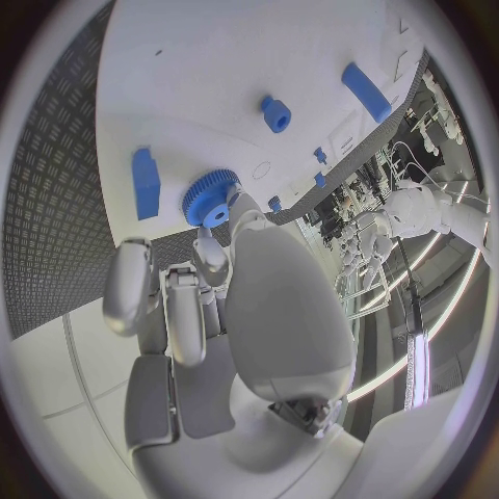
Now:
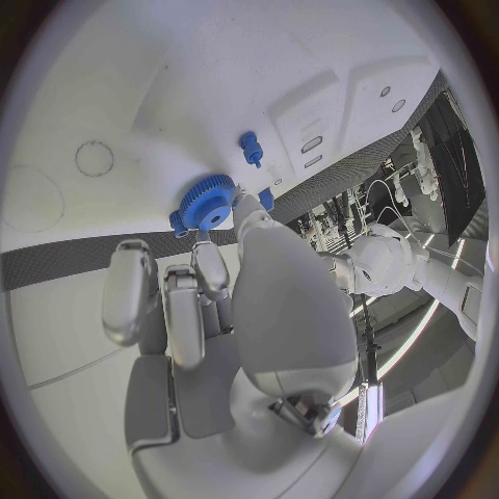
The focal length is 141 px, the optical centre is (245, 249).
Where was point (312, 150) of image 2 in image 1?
[347, 142]
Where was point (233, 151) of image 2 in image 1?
[311, 155]
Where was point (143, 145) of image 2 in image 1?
[282, 158]
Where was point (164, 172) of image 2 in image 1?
[282, 170]
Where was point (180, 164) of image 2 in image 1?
[289, 166]
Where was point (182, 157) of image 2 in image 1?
[291, 162]
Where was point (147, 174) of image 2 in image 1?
[275, 172]
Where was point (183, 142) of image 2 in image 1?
[295, 155]
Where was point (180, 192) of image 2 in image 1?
[281, 182]
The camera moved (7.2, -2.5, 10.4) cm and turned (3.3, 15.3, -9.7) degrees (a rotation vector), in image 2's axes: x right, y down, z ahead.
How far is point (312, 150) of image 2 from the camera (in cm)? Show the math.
Match in image 1: (347, 142)
Lens distortion: too large to triangulate
Estimated depth ≈ 12.7 cm
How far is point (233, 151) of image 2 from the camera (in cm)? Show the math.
Match in image 1: (311, 155)
Lens distortion: too large to triangulate
Estimated depth ≈ 10.2 cm
